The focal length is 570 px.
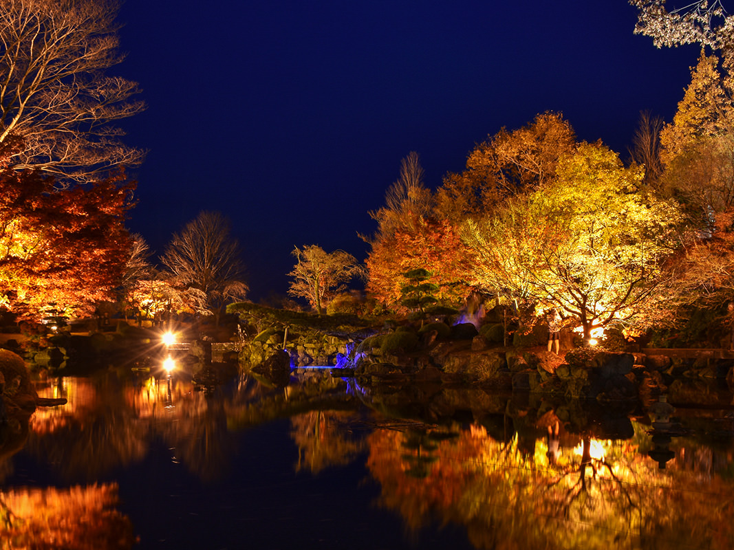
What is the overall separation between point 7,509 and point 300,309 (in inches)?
1309

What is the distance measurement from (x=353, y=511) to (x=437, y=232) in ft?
72.8

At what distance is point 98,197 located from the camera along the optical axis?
681 inches

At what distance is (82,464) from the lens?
855 cm

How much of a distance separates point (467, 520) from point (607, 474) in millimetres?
2843

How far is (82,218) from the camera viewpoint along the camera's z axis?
15.5m

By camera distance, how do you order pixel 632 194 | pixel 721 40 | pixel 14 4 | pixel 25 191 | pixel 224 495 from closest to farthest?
1. pixel 224 495
2. pixel 721 40
3. pixel 25 191
4. pixel 14 4
5. pixel 632 194

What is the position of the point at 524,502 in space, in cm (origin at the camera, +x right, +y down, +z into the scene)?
(189, 273, 681)

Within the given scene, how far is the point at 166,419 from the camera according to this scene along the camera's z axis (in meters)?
12.1

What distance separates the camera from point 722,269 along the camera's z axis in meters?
14.5

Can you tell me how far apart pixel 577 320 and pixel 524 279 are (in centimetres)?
221

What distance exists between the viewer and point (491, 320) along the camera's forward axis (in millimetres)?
23546

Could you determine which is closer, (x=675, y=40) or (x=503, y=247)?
(x=675, y=40)

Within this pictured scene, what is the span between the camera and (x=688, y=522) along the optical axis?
20.1 feet

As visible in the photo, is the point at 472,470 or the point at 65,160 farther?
the point at 65,160

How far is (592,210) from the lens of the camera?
22066 millimetres

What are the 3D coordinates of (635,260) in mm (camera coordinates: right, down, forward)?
(8500, -469, 17989)

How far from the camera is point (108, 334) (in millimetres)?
32954

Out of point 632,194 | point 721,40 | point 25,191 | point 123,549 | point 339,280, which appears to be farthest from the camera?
point 339,280

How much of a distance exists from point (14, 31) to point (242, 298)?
27.7 metres

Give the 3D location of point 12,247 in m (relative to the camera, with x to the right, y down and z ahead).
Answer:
(-8.39, -0.64, 13.50)

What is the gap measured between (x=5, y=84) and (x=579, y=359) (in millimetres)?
18751

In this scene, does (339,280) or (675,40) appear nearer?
(675,40)
